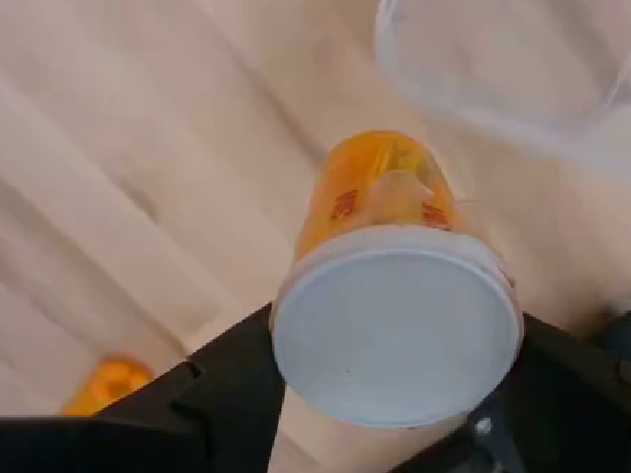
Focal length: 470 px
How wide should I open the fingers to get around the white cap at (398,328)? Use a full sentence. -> Edge to edge, the white cap at (398,328) spans 4.6 cm.
